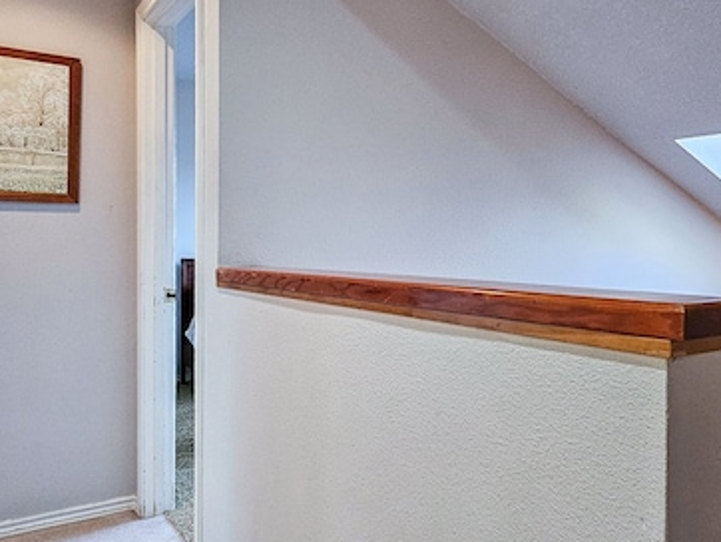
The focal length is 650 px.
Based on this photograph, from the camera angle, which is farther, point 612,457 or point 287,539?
point 287,539

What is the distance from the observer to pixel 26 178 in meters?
2.45

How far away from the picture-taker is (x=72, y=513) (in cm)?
260

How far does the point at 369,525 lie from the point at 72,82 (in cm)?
208

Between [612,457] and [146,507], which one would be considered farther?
[146,507]

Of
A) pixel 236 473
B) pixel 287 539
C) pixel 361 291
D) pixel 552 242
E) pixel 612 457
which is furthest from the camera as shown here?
pixel 552 242

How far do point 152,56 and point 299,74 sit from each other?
904 mm

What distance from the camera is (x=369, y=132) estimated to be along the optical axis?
1.99m

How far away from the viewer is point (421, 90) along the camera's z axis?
2.10 meters

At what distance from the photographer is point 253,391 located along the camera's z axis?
1.55m

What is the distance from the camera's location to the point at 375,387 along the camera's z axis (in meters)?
1.05

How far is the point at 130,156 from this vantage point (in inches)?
104

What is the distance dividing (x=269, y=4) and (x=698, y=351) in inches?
62.4

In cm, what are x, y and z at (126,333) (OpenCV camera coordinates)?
(-90, 24, 267)

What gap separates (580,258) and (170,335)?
1.62 meters

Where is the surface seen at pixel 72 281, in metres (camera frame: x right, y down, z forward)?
(-1.07, 0.04, 2.57)

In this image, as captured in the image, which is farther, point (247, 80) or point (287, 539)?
point (247, 80)

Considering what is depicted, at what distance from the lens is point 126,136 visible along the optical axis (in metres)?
2.62

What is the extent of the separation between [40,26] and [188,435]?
2.13 m

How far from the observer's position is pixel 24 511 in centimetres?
253

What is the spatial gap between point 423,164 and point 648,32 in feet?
2.62

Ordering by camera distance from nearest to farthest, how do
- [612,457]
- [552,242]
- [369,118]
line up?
[612,457] → [369,118] → [552,242]

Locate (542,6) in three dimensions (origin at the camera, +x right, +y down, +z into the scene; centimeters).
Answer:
(58, -84, 198)
